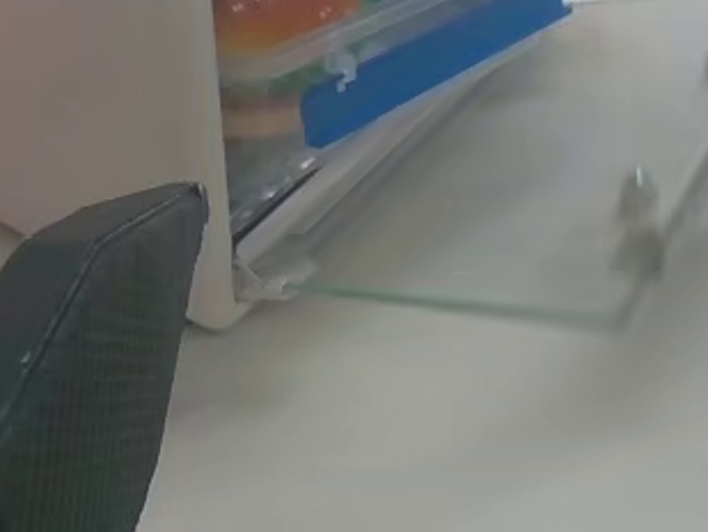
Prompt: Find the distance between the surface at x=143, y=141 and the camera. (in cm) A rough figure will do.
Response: 26

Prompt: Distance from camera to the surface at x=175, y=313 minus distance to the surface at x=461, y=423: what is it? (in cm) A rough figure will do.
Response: -21

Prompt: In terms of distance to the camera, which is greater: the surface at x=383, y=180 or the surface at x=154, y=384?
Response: surface at x=383, y=180

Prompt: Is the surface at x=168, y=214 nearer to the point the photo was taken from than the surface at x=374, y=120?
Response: yes

